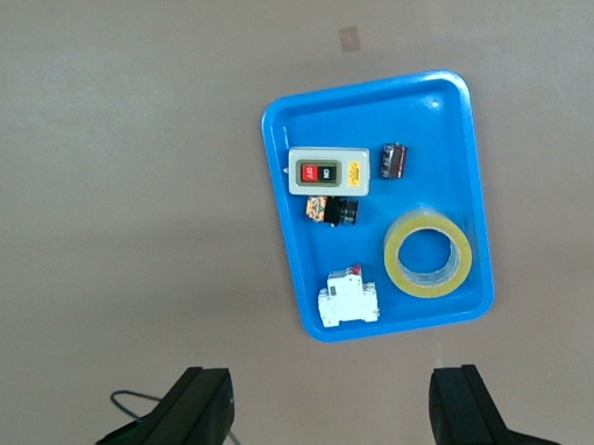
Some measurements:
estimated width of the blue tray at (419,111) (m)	0.263
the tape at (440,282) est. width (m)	0.110
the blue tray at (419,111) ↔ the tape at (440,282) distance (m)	0.225
